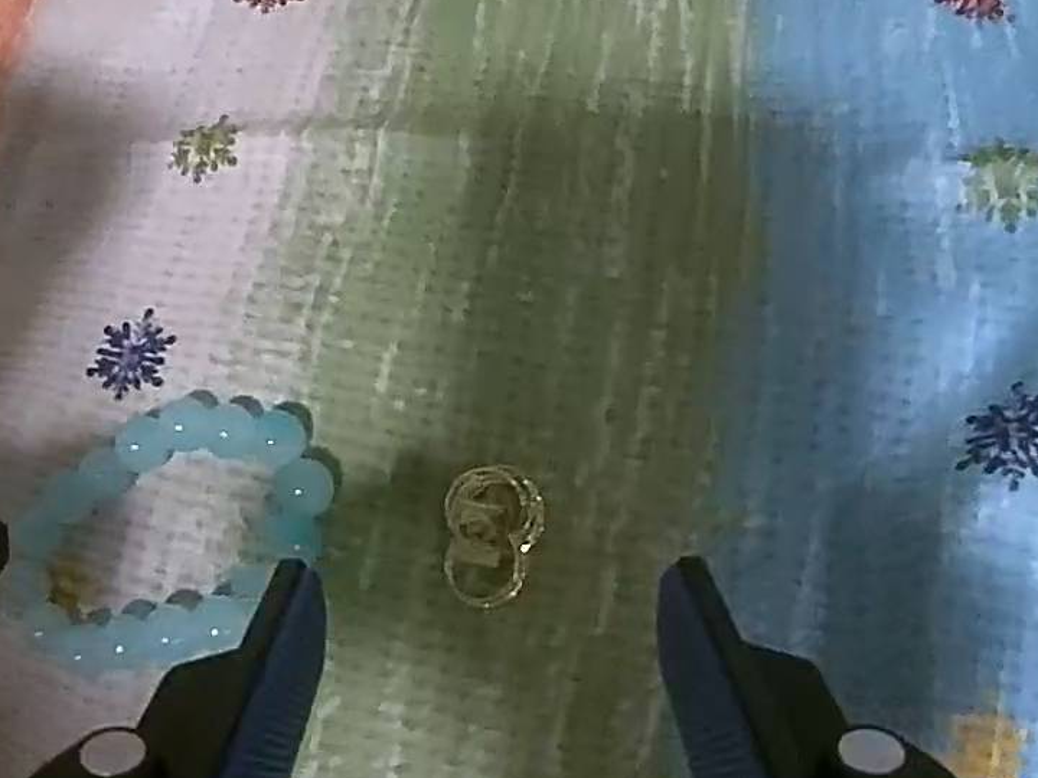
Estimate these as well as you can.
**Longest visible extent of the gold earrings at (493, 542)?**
2.8 cm.

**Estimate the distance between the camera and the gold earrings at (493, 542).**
16.4 cm.

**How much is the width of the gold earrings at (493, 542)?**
1.7 cm.

